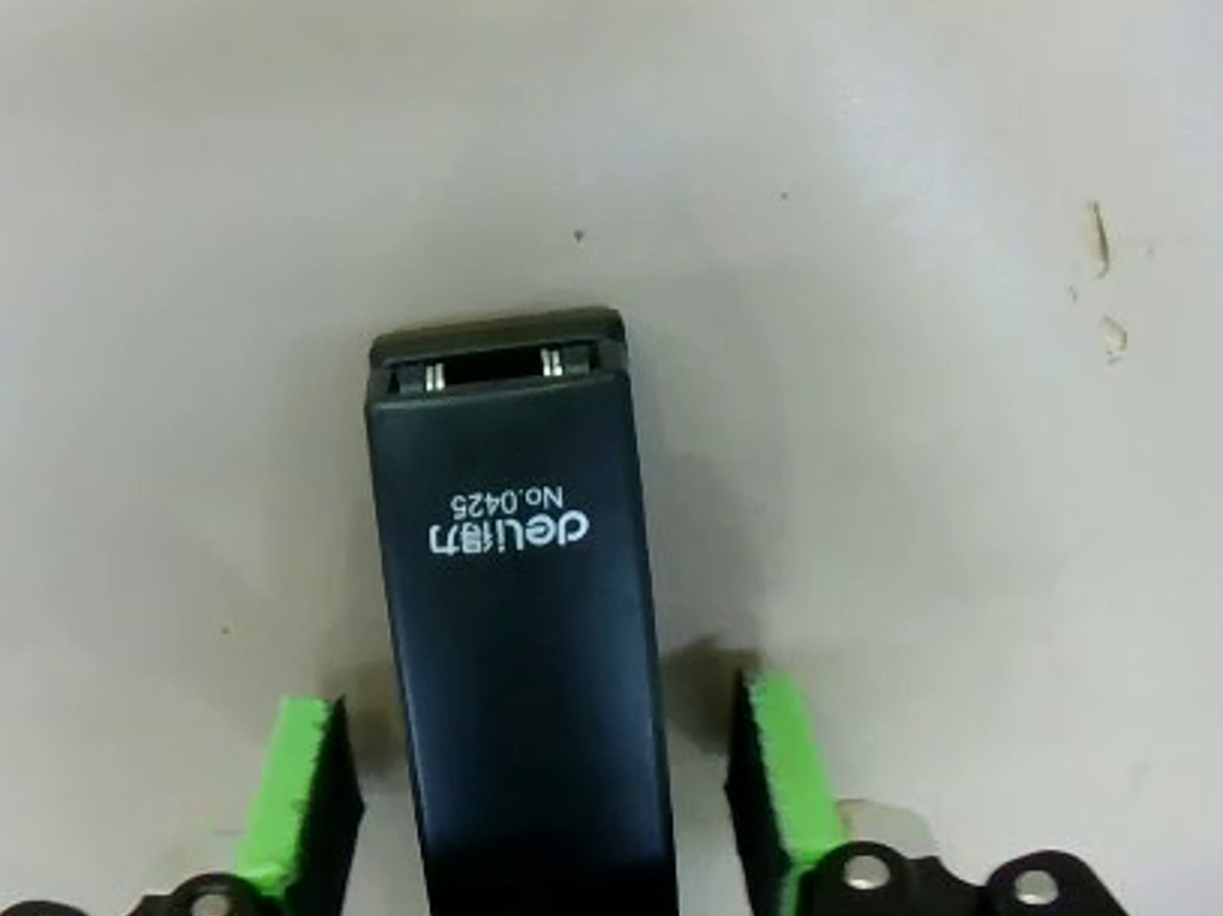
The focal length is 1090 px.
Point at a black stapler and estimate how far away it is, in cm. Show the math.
Pixel: (515, 650)
Edge pixels: (408, 728), (662, 703)
Span in pixels = √((662 - 408)² + (728 - 703)²) = 255 px
Actual span ≈ 2.8 cm
Distance from the camera = focal length · actual span / span in pixels = 1090 · 2.8 / 255 = 12.0 cm
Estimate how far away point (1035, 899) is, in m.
0.09
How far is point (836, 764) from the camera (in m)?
0.16
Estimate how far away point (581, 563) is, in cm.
11.3
